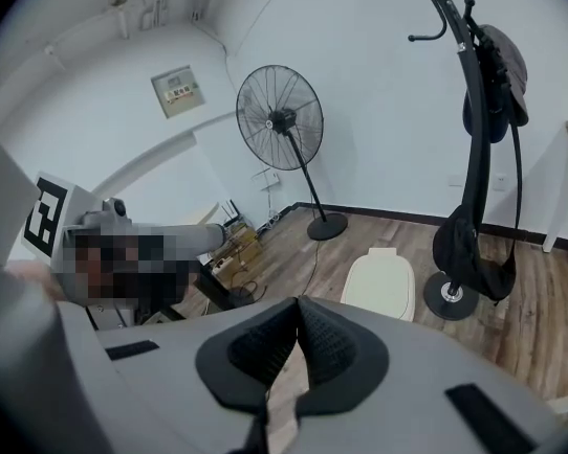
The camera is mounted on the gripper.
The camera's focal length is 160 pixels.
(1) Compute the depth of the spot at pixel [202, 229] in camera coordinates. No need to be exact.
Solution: 5 inches
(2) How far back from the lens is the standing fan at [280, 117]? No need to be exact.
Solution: 41 inches
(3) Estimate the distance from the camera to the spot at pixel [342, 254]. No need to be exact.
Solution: 47 inches
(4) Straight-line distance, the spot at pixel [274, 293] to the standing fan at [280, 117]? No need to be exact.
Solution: 53 inches
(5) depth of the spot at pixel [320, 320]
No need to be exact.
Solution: 3 inches
